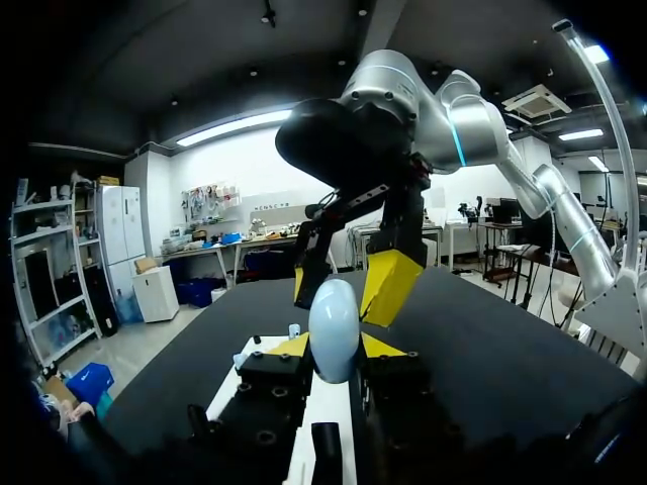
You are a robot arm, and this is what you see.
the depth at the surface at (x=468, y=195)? ~301.2 cm
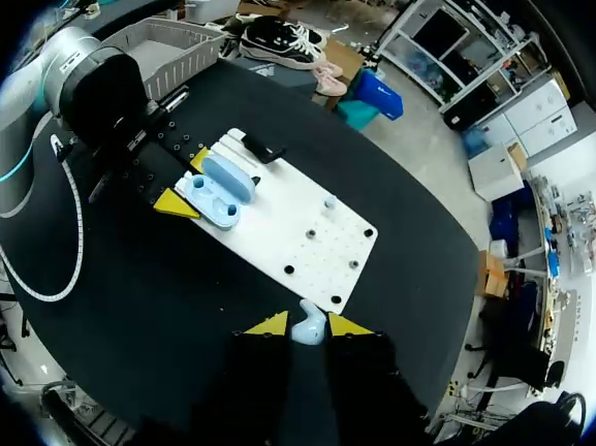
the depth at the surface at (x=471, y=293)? ~41.2 cm
